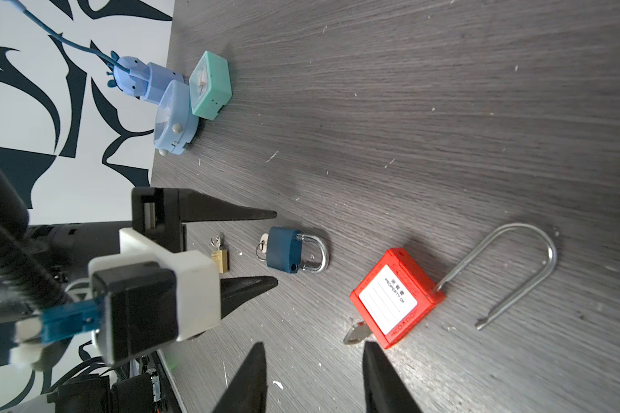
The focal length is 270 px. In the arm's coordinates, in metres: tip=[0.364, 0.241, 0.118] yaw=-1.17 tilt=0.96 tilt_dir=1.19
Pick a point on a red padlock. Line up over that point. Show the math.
Red padlock: pixel (395, 296)
Going straight down, the gripper lands at: (416, 313)
Gap right in the image ≈ -0.013 m
Gap up in the image ≈ 0.007 m
Image right, in the arm's axes = (cos(yaw), sin(yaw)) = (cos(-1.17), sin(-1.17)) = (0.390, -0.921)
Image up, in the arm's axes = (-sin(yaw), cos(yaw)) = (0.921, 0.390)
Move = gap right * image right + gap up * image up = -0.013 * (0.390, -0.921) + 0.007 * (0.921, 0.390) = (0.001, 0.015) m
New position = tip + move = (0.364, 0.241) + (0.001, 0.015) = (0.365, 0.256) m
Length of the move = sqrt(0.001^2 + 0.015^2) = 0.015 m
Already lined up (within 0.02 m)? 0.015 < 0.02, so yes
